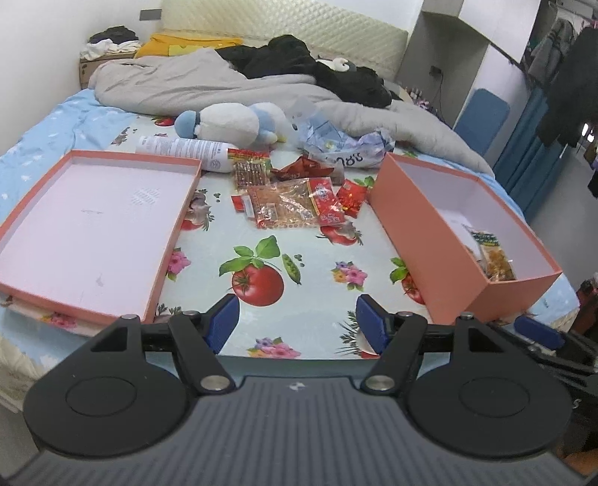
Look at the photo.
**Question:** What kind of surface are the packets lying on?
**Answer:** They are on a white cloth or sheet printed with vegetables and flowers, spread over a bed.

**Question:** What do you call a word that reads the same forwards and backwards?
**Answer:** A palindrome

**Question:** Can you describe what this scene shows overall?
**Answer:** A robot with two black gripper arms faces a bed covered partly by a cloth printed with vegetables and flowers. On it are an open pink box, a shallow pink lid or tray, and a pile of snack-like packets and plastic packaging. Bedding, a plush toy and dark clothes lie further back.

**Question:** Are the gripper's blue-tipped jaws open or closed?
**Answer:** Open, with a wide gap

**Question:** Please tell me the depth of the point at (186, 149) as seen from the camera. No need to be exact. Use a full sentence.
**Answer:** The point at (186, 149) appears at a camera distance of 19 inches.

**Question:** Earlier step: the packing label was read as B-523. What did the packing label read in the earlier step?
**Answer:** B-523

